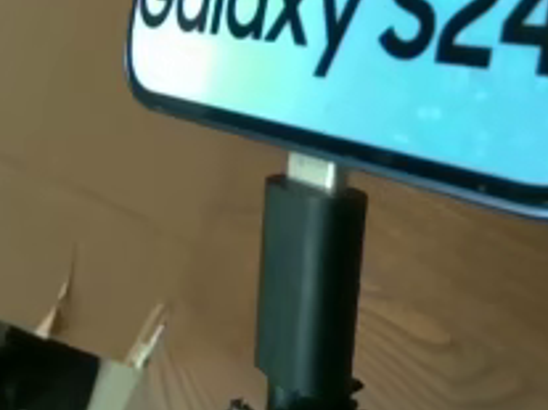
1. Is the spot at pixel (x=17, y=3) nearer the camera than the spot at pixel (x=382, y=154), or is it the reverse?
the spot at pixel (x=382, y=154)
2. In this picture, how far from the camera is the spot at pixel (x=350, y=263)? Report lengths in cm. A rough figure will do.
about 9 centimeters
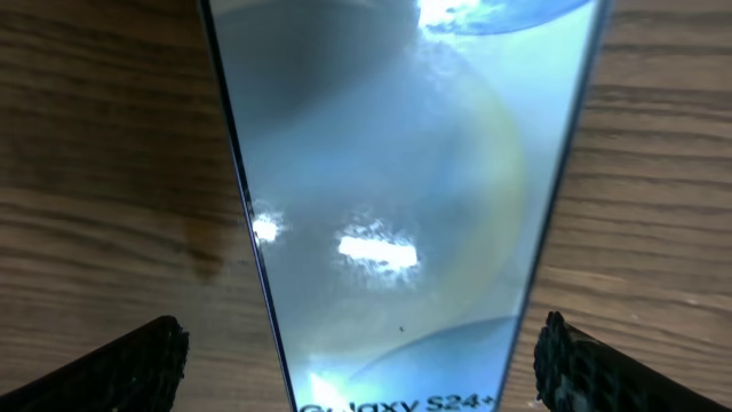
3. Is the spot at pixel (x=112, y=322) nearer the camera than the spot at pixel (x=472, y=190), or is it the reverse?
the spot at pixel (x=472, y=190)
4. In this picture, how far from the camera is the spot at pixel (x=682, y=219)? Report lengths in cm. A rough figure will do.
about 11 centimeters
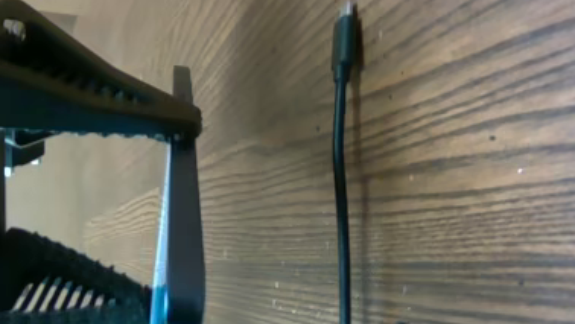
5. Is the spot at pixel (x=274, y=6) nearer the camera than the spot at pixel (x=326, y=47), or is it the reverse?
the spot at pixel (x=326, y=47)
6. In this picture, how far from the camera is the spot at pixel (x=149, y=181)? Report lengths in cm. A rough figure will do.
about 47 centimeters
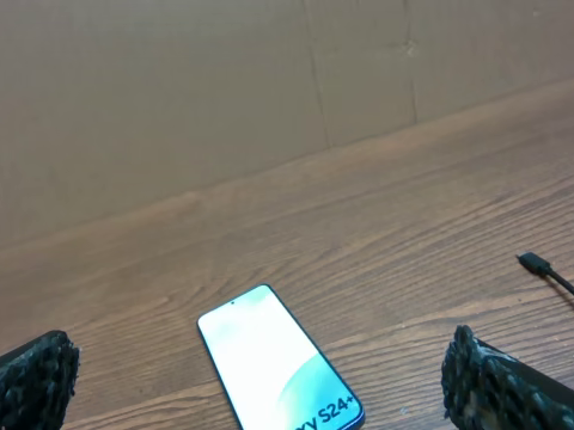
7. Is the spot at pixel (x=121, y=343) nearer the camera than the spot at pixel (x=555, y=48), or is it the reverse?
the spot at pixel (x=121, y=343)
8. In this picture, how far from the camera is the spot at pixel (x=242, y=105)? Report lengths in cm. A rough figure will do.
about 58 centimeters
